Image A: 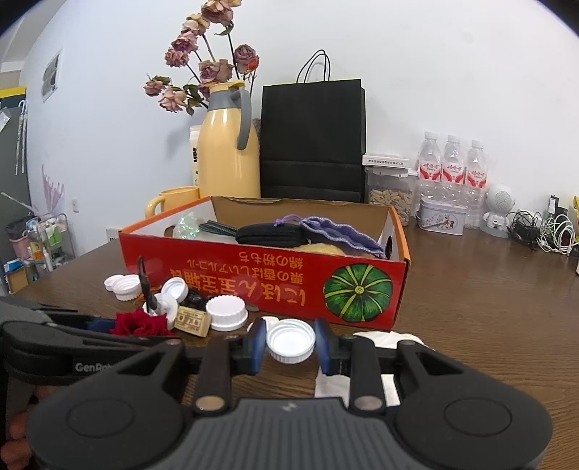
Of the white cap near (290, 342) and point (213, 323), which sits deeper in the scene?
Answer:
Point (213, 323)
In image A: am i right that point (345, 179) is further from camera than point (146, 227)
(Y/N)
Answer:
Y
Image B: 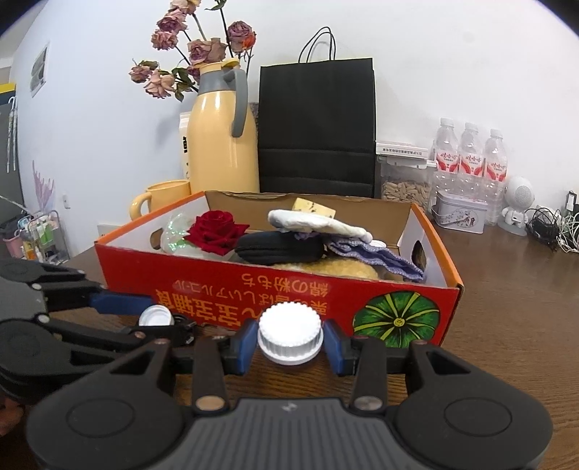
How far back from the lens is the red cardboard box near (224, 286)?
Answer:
About 19.2 centimetres
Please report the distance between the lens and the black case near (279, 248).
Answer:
About 20.6 centimetres
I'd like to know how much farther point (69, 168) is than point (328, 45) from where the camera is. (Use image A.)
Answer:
About 59.5 centimetres
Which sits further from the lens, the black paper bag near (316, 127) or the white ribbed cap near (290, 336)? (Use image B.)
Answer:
The black paper bag
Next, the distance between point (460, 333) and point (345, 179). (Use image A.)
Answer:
About 44.3 centimetres
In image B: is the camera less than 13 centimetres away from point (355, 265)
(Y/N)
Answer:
N
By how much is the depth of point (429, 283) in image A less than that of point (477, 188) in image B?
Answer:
15.5 centimetres
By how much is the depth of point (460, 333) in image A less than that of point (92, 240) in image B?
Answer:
94.7 centimetres
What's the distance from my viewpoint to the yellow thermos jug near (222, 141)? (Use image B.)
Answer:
About 43.5 centimetres
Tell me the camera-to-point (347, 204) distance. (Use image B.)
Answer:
About 35.9 centimetres
